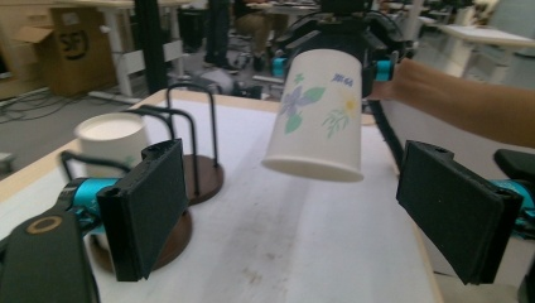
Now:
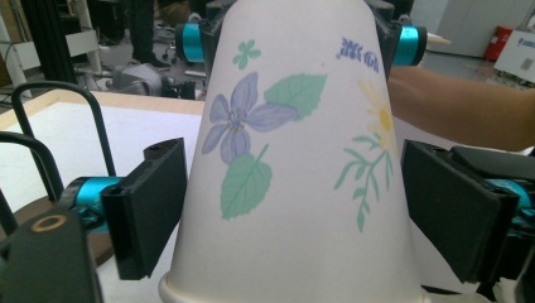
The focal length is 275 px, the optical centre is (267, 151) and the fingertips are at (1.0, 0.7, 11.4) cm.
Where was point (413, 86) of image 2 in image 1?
[440, 90]
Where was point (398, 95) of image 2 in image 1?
[425, 96]
